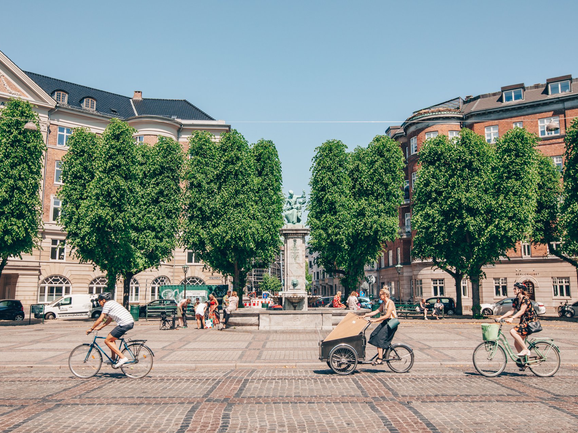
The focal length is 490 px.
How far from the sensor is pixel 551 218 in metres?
37.6

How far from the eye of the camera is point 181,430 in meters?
6.74

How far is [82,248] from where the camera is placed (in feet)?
106

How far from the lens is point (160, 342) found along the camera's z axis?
18.5 m

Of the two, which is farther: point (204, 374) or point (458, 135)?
point (458, 135)

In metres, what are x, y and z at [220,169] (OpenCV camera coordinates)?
(-5.04, -3.42, 35.71)

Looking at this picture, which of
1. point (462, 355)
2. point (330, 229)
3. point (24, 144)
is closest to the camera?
point (462, 355)

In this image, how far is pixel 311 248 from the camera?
128 ft

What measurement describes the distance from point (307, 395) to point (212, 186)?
27.7 meters

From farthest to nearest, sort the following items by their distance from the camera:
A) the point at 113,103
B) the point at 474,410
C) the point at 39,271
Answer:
the point at 113,103, the point at 39,271, the point at 474,410

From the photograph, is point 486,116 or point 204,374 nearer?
point 204,374

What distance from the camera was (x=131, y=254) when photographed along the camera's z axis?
33.1 m

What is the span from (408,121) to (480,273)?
21989 mm

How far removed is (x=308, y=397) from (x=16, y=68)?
44.2 meters

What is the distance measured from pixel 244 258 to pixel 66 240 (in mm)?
12691

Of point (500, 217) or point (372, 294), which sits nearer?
point (500, 217)

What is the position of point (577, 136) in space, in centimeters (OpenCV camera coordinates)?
(1959, -542, 3314)

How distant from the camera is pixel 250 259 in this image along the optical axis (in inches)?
1471

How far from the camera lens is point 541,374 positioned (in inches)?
431

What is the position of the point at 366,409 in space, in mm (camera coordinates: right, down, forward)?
(1257, 3124, 7862)

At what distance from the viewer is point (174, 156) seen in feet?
122

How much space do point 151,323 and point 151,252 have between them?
6.42 meters

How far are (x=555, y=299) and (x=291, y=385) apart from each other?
43250mm
